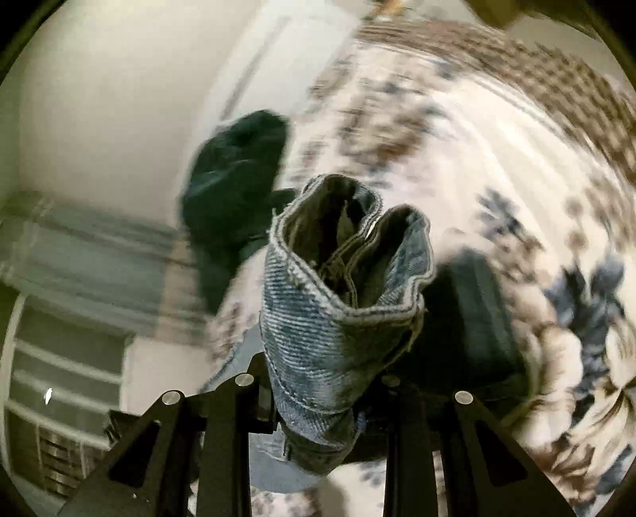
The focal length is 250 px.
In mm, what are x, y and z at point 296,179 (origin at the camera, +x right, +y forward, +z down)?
(-63, 818, -314)

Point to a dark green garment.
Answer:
(235, 175)

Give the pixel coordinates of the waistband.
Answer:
[341, 278]

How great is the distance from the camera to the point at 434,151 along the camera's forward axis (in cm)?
34.2

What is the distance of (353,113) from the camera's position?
598 mm

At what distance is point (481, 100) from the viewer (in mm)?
259

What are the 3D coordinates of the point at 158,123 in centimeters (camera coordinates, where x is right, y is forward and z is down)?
(-97.2, 108.9, -90.3)

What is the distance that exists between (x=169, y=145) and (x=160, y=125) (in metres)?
0.16

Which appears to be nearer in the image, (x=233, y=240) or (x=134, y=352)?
(x=233, y=240)

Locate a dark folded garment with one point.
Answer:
(477, 318)

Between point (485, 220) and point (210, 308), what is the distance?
1240mm

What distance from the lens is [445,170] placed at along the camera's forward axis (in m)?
0.32

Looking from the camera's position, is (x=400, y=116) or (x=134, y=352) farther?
(x=134, y=352)

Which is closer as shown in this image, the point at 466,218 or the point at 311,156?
the point at 466,218

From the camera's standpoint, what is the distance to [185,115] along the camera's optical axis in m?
1.10

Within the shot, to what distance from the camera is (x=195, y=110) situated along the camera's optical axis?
1.08 meters

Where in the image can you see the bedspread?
(516, 139)

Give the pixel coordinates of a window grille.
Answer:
(59,449)

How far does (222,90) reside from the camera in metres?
1.02

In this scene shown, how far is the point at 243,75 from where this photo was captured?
37.89 inches

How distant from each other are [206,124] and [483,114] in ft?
4.70

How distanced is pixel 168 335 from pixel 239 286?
2.787ft
